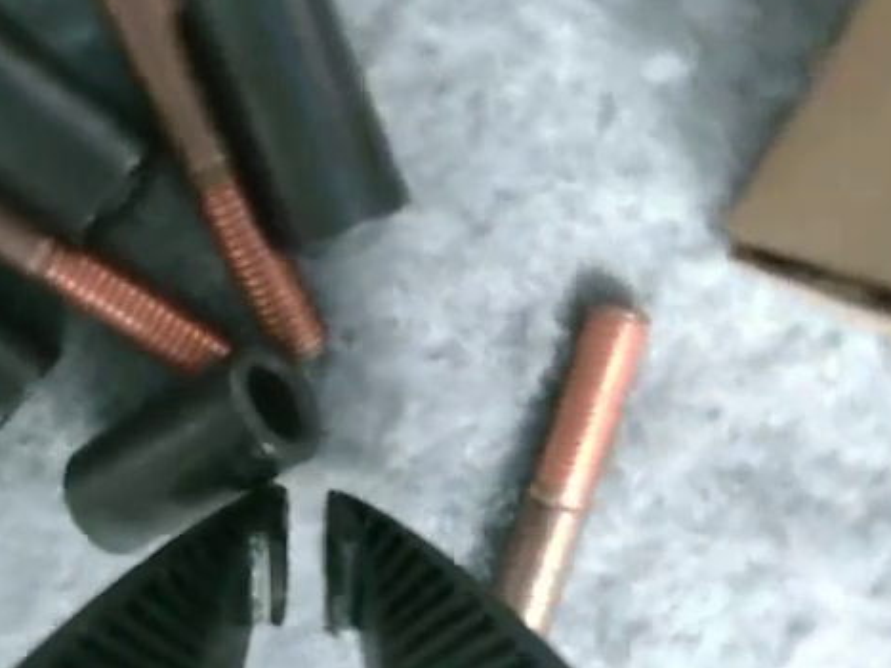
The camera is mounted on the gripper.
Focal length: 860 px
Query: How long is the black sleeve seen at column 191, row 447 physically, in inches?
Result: 1.4 inches.
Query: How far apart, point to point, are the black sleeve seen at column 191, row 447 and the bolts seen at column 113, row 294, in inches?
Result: 0.9 inches.
